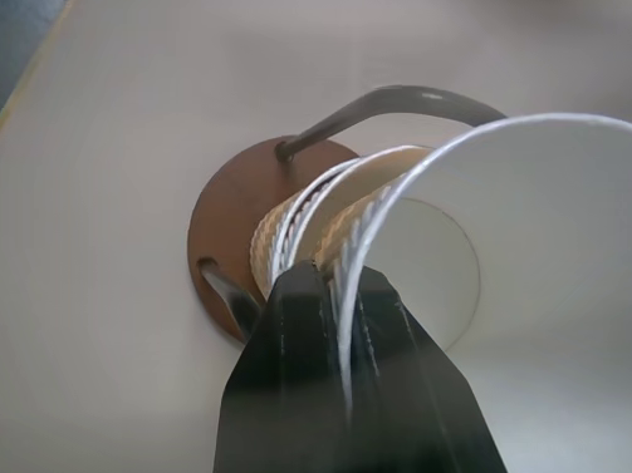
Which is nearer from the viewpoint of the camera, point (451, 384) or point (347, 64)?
point (451, 384)

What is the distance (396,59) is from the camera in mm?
248

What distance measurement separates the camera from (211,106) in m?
0.23

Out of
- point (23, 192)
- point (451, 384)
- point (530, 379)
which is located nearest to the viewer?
point (451, 384)

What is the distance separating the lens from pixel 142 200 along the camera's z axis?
218mm

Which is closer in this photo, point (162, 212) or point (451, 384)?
point (451, 384)

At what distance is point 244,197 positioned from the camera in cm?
22.5

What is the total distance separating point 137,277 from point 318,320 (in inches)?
6.62

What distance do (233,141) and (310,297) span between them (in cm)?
16.9

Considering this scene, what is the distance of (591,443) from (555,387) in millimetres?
15

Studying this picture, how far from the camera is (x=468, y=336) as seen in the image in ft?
0.53

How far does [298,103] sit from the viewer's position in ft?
0.77

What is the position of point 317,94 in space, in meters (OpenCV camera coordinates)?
(0.000, -0.067, 0.237)

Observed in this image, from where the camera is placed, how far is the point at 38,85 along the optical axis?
20.8cm

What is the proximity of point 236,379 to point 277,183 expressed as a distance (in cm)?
16.9

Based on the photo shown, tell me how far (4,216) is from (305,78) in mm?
150

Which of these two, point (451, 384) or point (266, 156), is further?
point (266, 156)

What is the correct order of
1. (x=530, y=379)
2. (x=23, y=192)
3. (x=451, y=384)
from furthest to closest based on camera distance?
1. (x=23, y=192)
2. (x=530, y=379)
3. (x=451, y=384)

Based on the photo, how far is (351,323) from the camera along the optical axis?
6.9cm

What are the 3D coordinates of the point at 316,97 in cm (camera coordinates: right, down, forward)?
(0.0, -6.6, 23.6)

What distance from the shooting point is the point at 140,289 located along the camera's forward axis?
0.22 meters

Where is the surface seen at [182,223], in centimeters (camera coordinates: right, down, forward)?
(-6.1, -0.6, 22.3)
